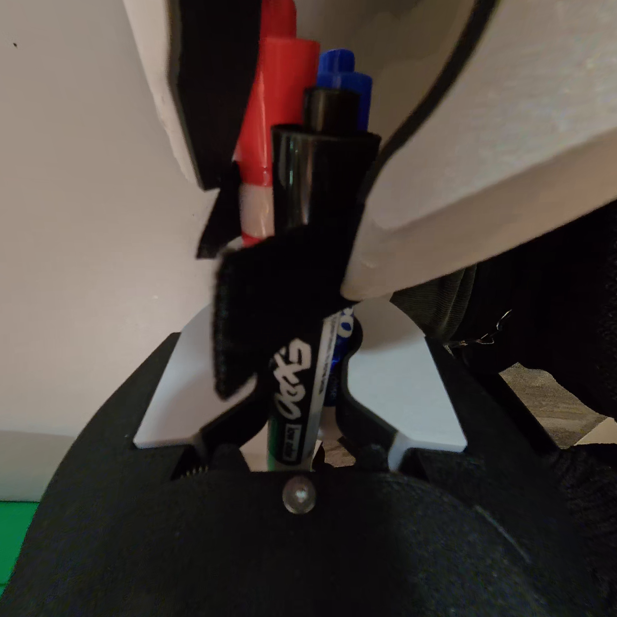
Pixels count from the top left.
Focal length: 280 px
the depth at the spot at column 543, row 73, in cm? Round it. The distance between the lens and the spot at column 543, row 73 is 2 centimeters.
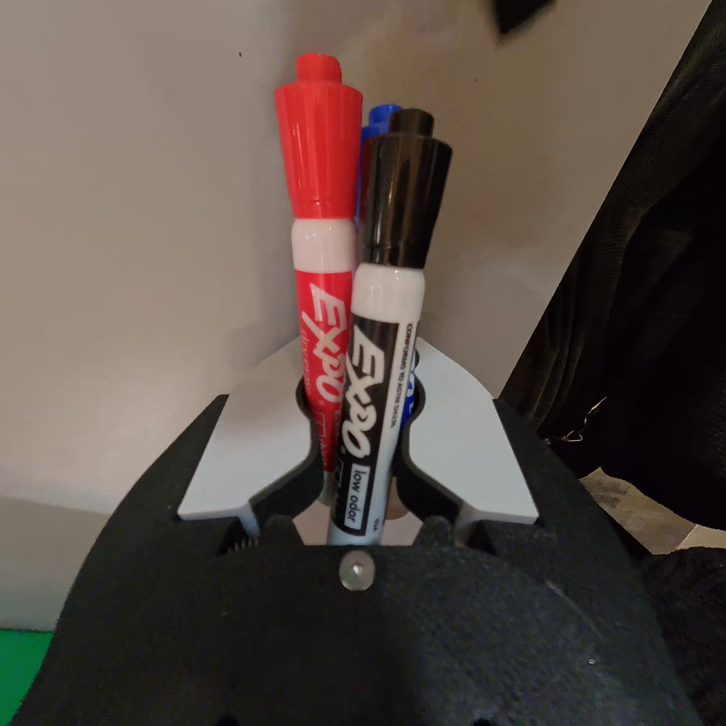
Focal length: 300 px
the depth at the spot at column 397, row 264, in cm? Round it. The distance between the lens and the spot at column 397, row 264 is 6 centimeters.
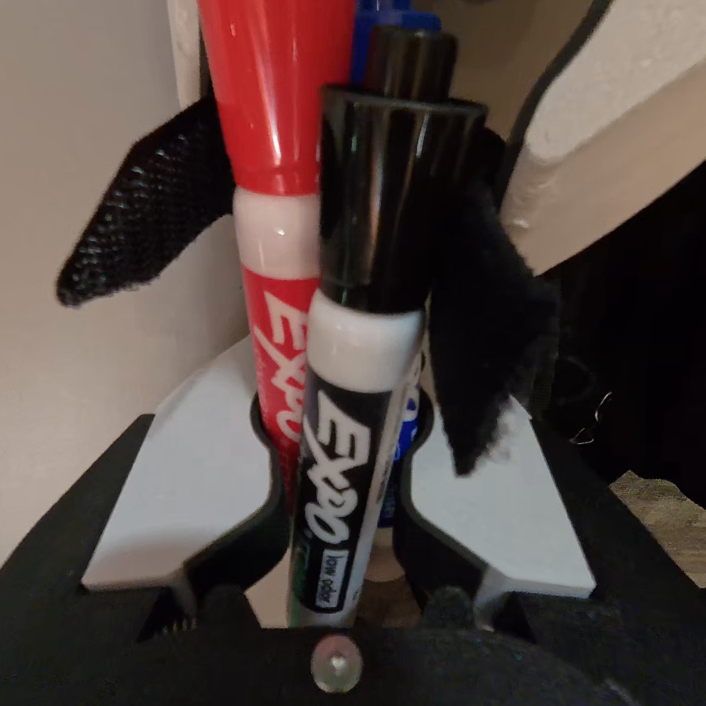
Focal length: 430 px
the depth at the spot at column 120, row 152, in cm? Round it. The distance between the lens and the spot at column 120, row 152 is 12 centimeters.
